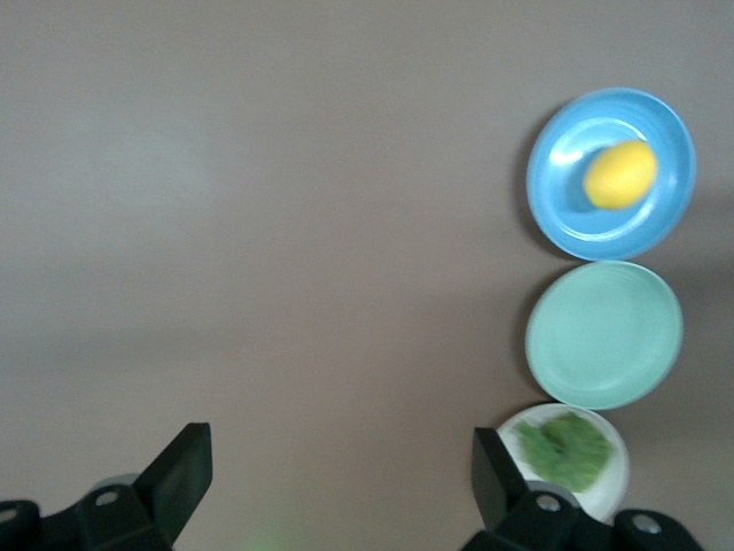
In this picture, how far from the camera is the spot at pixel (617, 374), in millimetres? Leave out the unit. 587
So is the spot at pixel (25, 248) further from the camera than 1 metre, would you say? No.
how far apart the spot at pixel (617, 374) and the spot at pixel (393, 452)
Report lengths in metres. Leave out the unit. 0.32
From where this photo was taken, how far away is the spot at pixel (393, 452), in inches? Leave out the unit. 24
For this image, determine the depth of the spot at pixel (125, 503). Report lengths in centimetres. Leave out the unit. 10
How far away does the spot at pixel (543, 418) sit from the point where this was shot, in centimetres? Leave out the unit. 59
